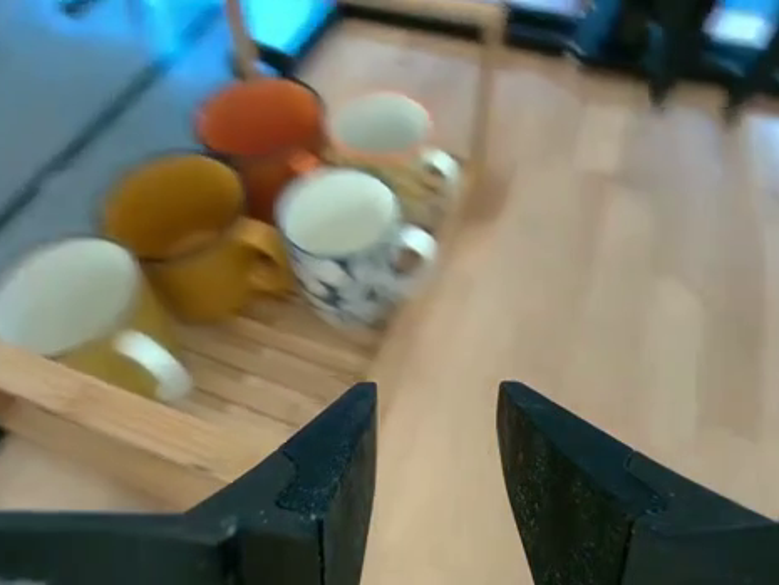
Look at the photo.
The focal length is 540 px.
> which direction should the robot hand go, and how much, to face the orange mug at x=258, y=119 straight on
[centimeters]
left: 13 cm; up: 5 cm
> find the forward offset of the amber-yellow mug at x=72, y=309 from the fingertips along the gripper's pointing direction
[centimeters]
21 cm
> The amber mug at x=210, y=253 — left of the gripper or not?
yes
> If the gripper moves 70 cm in the direction it points, is it still short of the amber mug at x=210, y=253, or not?
no
> how far left-right is the amber-yellow mug at x=72, y=309 relative to the hand
[centimeters]
left: 20 cm
